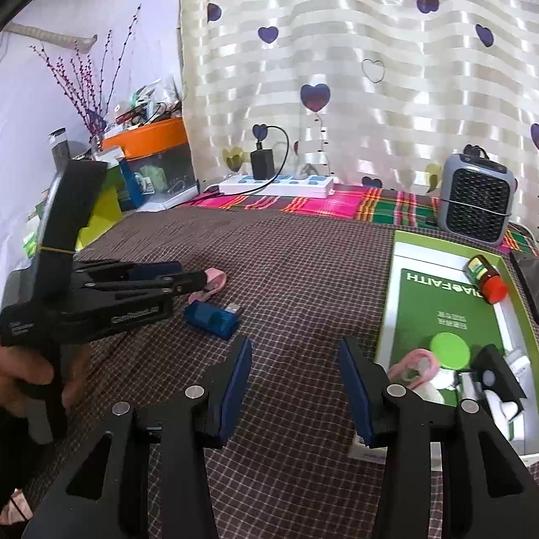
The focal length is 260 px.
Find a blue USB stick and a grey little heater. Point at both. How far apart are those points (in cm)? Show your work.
Blue USB stick: at (211, 317), depth: about 21.9 cm
Grey little heater: at (477, 199), depth: about 27.4 cm
Offset in the image plane: about 35.9 cm
Depth offset = 27.4 - 21.9 = 5.5 cm
Distance = sqrt(offset in the image plane^2 + depth offset^2) = sqrt(35.9^2 + 5.5^2) = 36.3 cm
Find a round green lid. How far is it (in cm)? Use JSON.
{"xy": [450, 350], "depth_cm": 14.9}
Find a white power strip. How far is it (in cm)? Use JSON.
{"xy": [275, 185], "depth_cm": 49.4}
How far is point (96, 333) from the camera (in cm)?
10.9
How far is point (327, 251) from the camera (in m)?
0.318
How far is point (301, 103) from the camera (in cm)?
43.9
